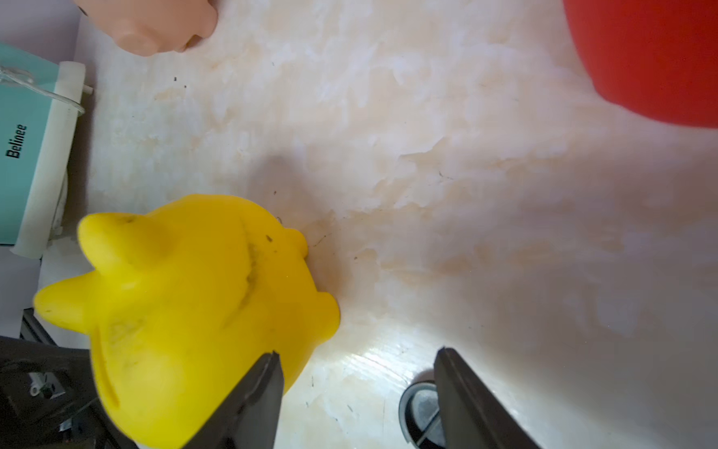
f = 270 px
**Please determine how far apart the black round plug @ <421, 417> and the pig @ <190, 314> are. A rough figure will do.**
5 inches

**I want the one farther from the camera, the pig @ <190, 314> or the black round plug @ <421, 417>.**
the black round plug

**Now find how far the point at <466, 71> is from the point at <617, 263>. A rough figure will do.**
4 inches

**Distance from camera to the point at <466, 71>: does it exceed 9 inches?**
nope

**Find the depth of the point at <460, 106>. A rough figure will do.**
6 inches

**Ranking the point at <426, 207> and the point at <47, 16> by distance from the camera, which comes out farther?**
the point at <47, 16>

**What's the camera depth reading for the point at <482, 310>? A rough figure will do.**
5 inches

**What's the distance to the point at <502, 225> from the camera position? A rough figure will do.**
5 inches

